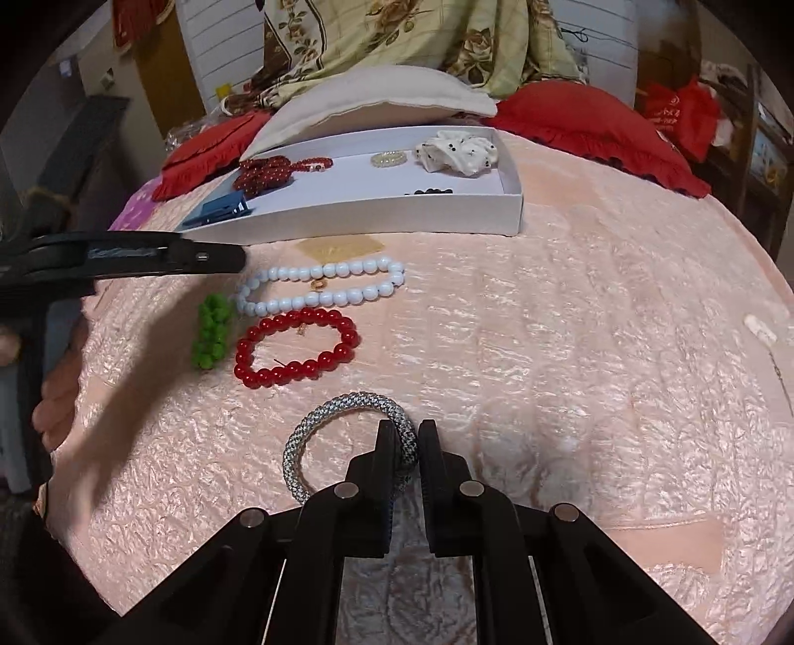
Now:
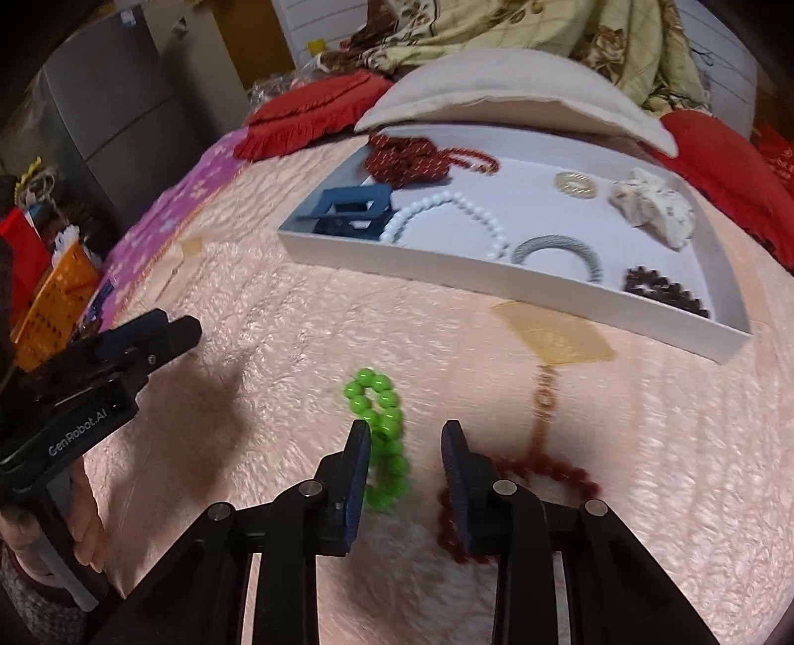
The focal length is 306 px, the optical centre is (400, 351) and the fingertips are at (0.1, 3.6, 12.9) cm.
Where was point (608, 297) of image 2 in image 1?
[377, 206]
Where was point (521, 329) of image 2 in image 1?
[311, 251]
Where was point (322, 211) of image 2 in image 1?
[199, 216]
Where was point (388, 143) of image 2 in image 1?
[252, 164]
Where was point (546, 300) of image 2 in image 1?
[333, 229]
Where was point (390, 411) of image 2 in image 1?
[220, 314]
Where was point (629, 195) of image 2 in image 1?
[420, 148]
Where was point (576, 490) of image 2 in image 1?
[338, 330]
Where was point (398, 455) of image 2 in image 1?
[219, 333]
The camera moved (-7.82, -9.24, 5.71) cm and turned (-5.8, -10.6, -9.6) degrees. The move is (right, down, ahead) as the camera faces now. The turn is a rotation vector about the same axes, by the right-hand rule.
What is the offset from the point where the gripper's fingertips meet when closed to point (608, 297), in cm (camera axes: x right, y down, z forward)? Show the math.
In image 1: (377, 206)
Lens distortion: too large to triangulate
Estimated depth ≈ 12.9 cm
Right of the camera ≈ 10.7 cm
Down from the camera ≈ -2.8 cm
From the fingertips = (right, down, depth) - fingertips = (10.7, -2.8, 12.9) - (0.1, 3.6, 12.9) = (10.6, -6.4, 0.0) cm
Between the fingers? no
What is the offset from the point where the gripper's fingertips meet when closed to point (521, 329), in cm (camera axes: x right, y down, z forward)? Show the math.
In image 1: (311, 251)
Lens distortion: too large to triangulate
Estimated depth ≈ 15.7 cm
Right of the camera ≈ 6.6 cm
Down from the camera ≈ -1.2 cm
From the fingertips = (right, down, depth) - fingertips = (6.6, -1.2, 15.7) - (0.1, 3.6, 12.9) = (6.5, -4.8, 2.8) cm
Between the fingers? no
